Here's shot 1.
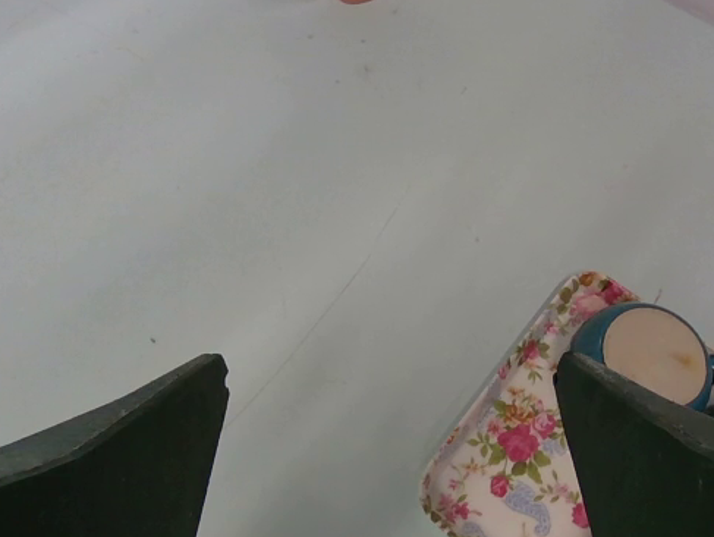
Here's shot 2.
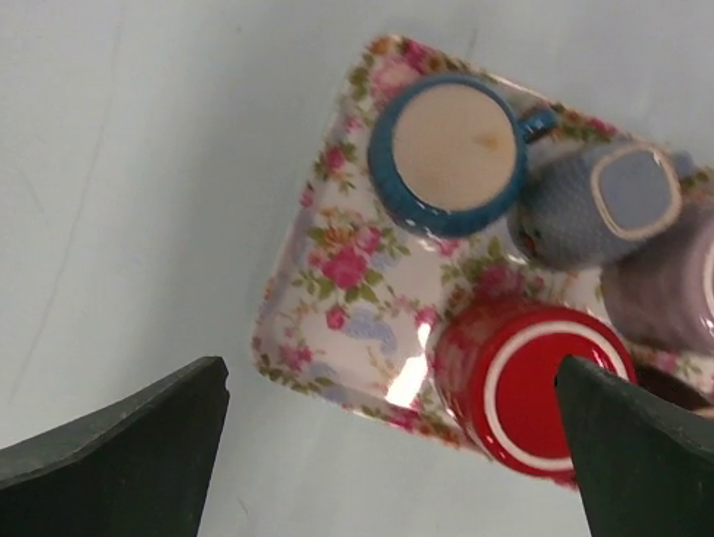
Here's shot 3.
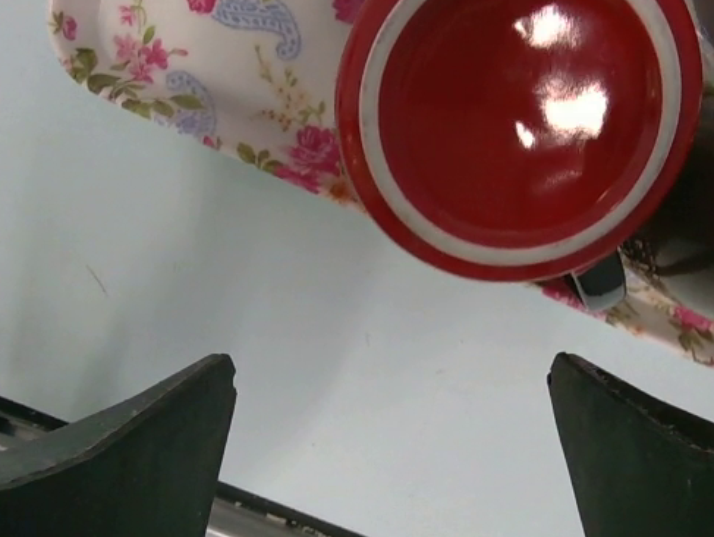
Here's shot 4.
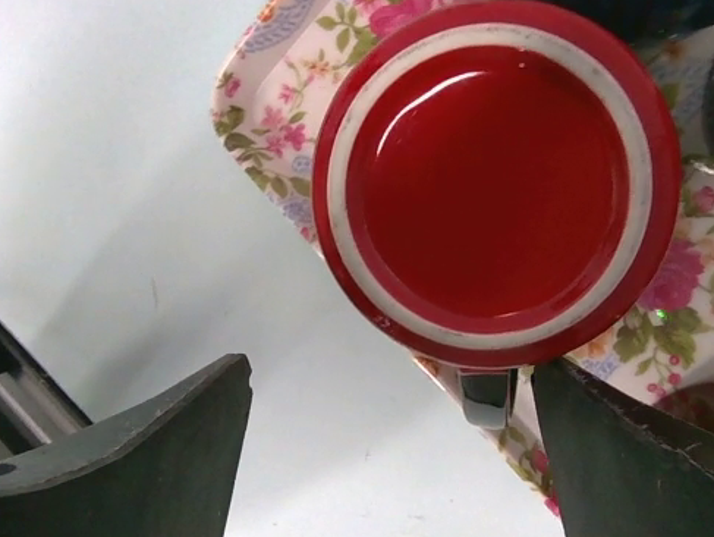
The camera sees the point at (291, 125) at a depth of 0.23m.
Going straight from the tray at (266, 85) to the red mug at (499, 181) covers 0.13m.
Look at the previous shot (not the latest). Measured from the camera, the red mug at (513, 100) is 0.13m away.
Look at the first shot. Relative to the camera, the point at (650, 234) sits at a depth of 0.43m.
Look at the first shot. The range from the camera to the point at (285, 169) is 0.46m.
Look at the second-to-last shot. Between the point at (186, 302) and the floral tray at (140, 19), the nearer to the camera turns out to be the floral tray at (140, 19).
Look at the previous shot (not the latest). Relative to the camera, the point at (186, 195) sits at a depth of 0.24m.
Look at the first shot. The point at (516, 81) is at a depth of 0.51m.
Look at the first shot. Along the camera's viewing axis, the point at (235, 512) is 0.34m out.
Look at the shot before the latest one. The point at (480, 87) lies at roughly 0.13m from the camera.
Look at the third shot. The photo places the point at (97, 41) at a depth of 0.22m.
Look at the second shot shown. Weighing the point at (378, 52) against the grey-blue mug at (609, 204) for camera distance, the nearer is the grey-blue mug at (609, 204).
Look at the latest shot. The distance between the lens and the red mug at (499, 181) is 0.12m.
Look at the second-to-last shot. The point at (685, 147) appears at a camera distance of 0.13m.
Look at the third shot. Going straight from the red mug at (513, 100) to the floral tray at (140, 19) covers 0.15m.
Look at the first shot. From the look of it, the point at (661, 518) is 0.09m from the camera.
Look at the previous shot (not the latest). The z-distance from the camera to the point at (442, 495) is 0.26m.
